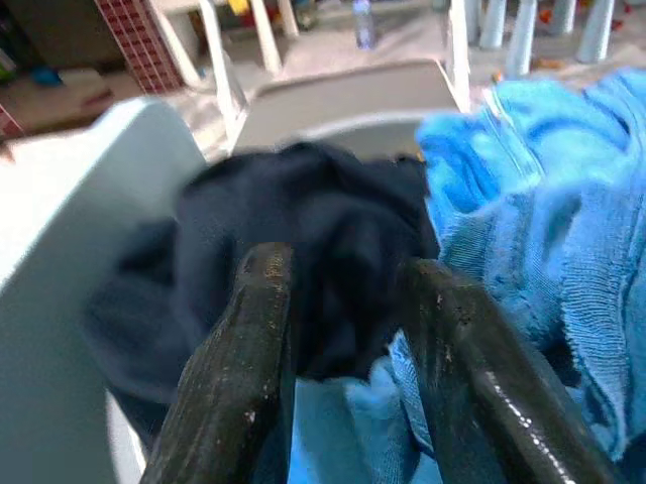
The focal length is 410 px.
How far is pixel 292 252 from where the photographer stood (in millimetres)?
92

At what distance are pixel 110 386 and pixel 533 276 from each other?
0.571 ft

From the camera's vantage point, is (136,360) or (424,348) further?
(136,360)

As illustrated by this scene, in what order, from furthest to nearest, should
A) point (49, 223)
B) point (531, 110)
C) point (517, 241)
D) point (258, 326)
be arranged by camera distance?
point (49, 223) > point (531, 110) > point (517, 241) > point (258, 326)

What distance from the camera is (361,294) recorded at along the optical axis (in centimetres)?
14.8

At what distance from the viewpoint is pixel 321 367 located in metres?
0.145

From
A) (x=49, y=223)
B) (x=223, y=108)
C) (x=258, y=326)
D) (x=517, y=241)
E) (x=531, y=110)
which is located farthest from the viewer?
(x=223, y=108)

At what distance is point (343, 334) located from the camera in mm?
151

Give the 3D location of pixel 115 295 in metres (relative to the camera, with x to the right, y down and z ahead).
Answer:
(-0.110, 0.028, 0.212)

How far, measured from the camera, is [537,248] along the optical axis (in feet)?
0.357

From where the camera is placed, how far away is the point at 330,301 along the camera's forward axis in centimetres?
14.7

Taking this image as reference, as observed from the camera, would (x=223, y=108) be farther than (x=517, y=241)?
Yes

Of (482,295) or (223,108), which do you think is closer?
(482,295)

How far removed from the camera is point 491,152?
0.559 feet

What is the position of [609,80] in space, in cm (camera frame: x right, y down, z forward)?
(10.8, -6.2, 15.4)

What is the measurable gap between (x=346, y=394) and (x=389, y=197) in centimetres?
9.1

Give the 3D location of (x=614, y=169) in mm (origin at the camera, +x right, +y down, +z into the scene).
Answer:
(74, -19, 104)

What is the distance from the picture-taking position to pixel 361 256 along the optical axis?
0.495 feet

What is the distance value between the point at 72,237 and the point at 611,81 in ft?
0.904

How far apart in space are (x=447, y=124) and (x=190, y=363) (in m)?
0.179

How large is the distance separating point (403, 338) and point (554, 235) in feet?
0.175

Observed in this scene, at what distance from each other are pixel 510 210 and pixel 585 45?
156.0 cm

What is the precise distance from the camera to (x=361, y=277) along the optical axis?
14.7 centimetres
